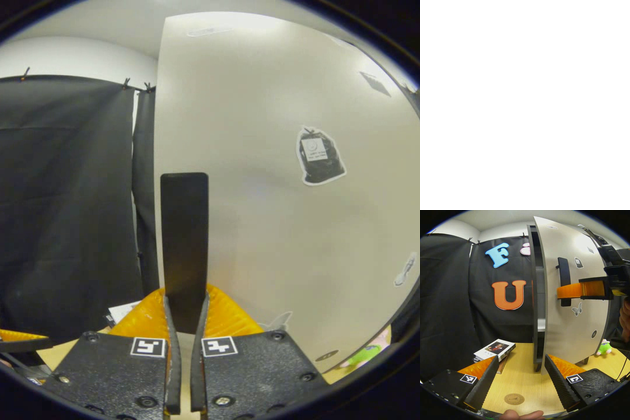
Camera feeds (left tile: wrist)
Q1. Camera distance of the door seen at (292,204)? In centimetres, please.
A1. About 11.6 centimetres from the camera.

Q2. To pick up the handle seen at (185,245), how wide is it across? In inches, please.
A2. About 1.1 inches.

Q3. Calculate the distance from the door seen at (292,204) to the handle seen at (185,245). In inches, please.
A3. 3.2 inches

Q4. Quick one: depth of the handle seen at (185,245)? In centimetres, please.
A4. Roughly 11.0 centimetres.

